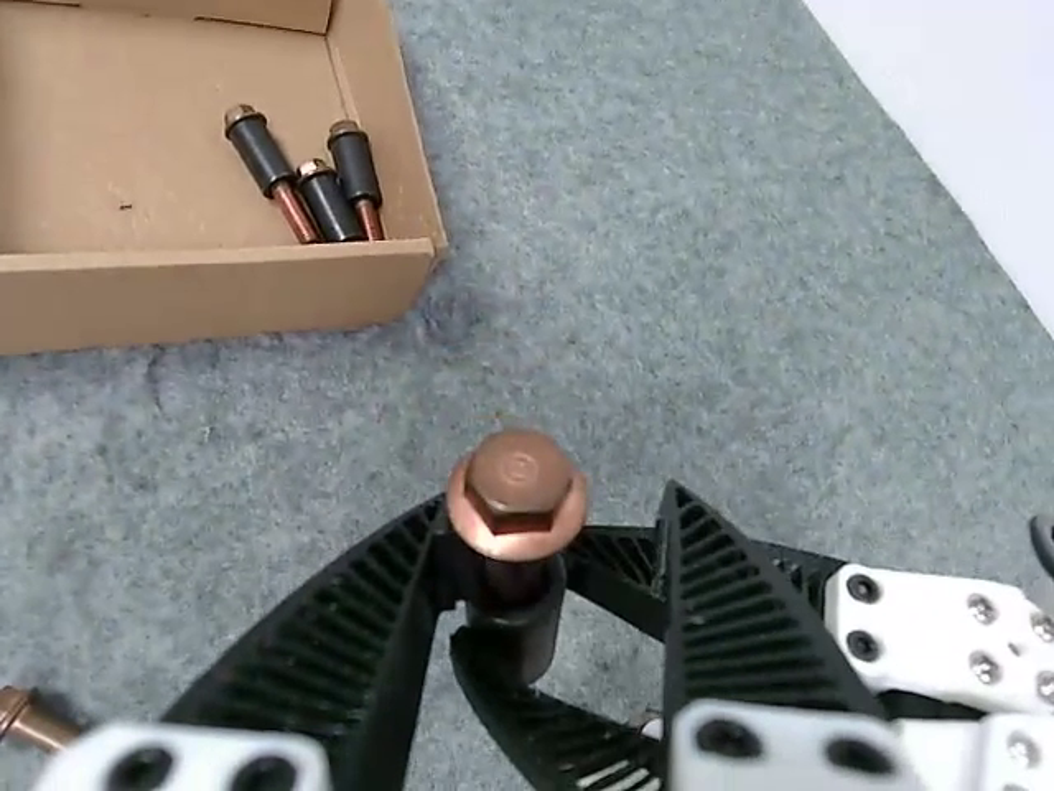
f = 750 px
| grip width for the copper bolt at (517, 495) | 0.02 m |
